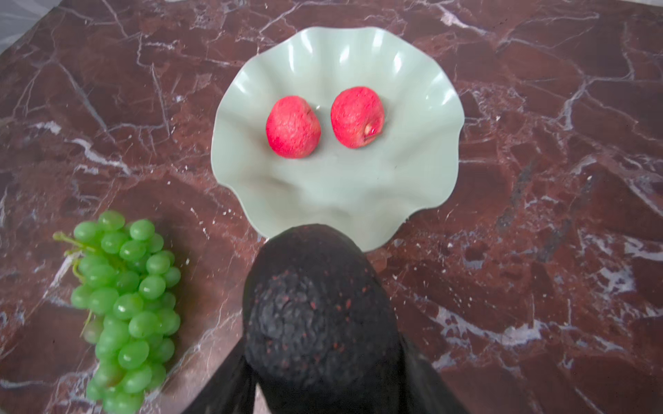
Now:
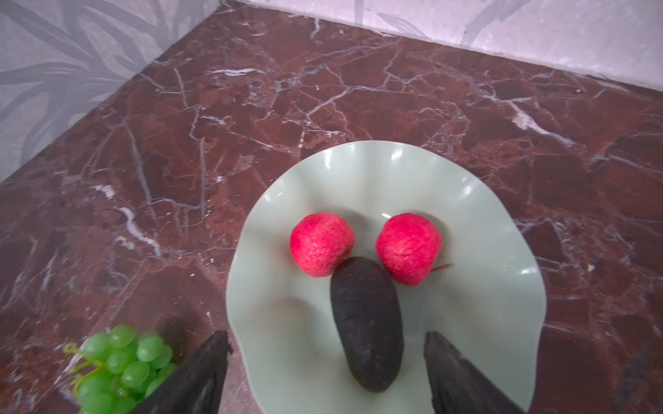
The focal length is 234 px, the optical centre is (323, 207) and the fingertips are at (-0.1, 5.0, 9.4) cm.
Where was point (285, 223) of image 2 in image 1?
[257, 116]
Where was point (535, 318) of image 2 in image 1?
[455, 127]
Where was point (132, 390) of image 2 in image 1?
[133, 264]
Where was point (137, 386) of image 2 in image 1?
[137, 262]
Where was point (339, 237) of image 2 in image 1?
[308, 117]
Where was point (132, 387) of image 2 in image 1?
[132, 261]
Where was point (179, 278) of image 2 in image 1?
[155, 188]
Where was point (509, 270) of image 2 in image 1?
[434, 106]
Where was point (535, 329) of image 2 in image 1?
[454, 133]
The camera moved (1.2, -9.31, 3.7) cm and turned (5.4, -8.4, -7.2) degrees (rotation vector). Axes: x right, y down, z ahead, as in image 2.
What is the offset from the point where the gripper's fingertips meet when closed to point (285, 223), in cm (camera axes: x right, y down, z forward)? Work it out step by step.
In image 1: (257, 116)
Lens distortion: small
Without the rotation = (257, 116) rotated by (-5.4, 8.4, 7.2) degrees = (304, 138)
Shift in y = 138 − 223 = -85 px
Pixels from centre = 138 − 207 = -69 px
Depth = (focal length × move down − pixels from centre × move ahead) / shift = (234 × (-9.31) − (-69) × 3.7) / (-85) = (-2178.54 − (-255.3)) / (-85) = -1923.24 / (-85) = 22.6 cm
Right of the camera ≈ -3.6 cm
Down from the camera ≈ 1.4 cm
From the fingertips = (right, down, depth) − fingertips = (-3.6, 1.4, 22.6) − (-0.1, 5.0, 9.4) = (-3.5, -3.6, 13.2) cm
Would closing now pinch that exact spot? no
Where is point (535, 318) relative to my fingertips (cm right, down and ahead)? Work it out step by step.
In image 1: (455, 127)
Lens distortion: small, but non-square pixels can throw off triangulation
Depth ≈ 14.6 cm
Right of the camera ≈ 13.3 cm
Down from the camera ≈ 6.5 cm
From the fingertips = (right, down, depth) − fingertips = (13.3, 6.5, 14.6) − (-0.1, 5.0, 9.4) = (13.4, 1.5, 5.2) cm
Would closing now pinch that exact spot? no
